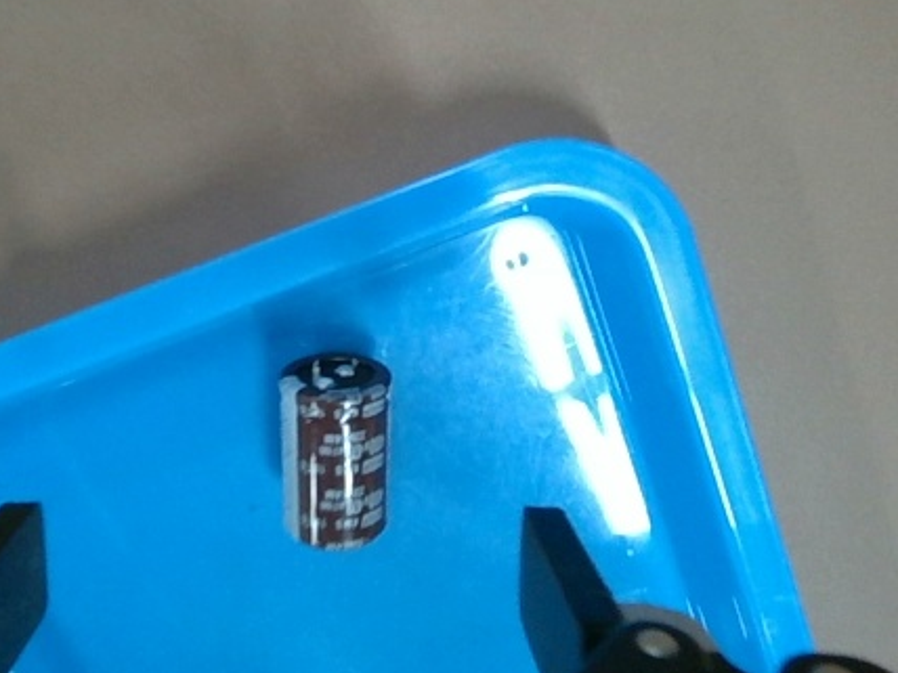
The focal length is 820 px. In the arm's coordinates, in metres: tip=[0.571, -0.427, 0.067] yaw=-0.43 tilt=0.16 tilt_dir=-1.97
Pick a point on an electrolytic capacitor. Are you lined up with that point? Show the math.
Electrolytic capacitor: at (332, 453)
Where the gripper would land: (292, 440)
Gap right in the image ≈ 0.010 m
Gap up in the image ≈ -0.003 m
Image right, in the arm's axes = (cos(yaw), sin(yaw)) = (cos(-0.43), sin(-0.43)) = (0.909, -0.417)
Image up, in the arm's axes = (-sin(yaw), cos(yaw)) = (0.417, 0.909)
Move = gap right × image right + gap up × image up = 0.010 × (0.909, -0.417) + (-0.003) × (0.417, 0.909) = (0.008, -0.007) m
New position = tip + move = (0.571, -0.427) + (0.008, -0.007) = (0.579, -0.434) m
Distance to move = √(0.008² + (-0.007)²) = 0.011 m
Lined up (within 0.02 m)? 0.011 < 0.02, so yes
